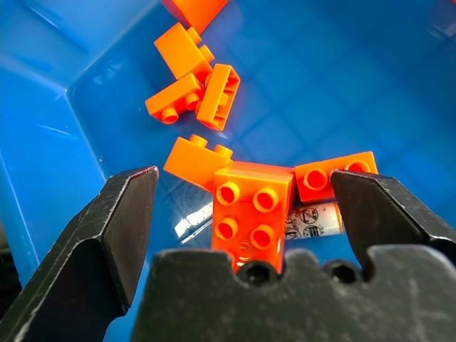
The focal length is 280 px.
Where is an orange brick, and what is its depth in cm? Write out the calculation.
Location: (186, 58)
Opposite edges: (168, 30), (204, 80)
Size in pixels = √((204 - 168)² + (80 - 30)²) = 62 px
Actual size ≈ 3.5 cm
Depth = focal length × actual size / size in pixels = 280 × 3.5 / 62 = 15.8 cm
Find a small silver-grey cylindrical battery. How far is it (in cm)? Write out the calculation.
Location: (315, 220)
Opposite edges: (311, 204), (314, 236)
Size in pixels = √((314 - 311)² + (236 - 204)²) = 32 px
Actual size ≈ 1.4 cm
Depth = focal length × actual size / size in pixels = 280 × 1.4 / 32 = 12.2 cm
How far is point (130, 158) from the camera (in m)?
0.17
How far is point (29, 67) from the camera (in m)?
0.17
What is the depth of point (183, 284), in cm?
5.0
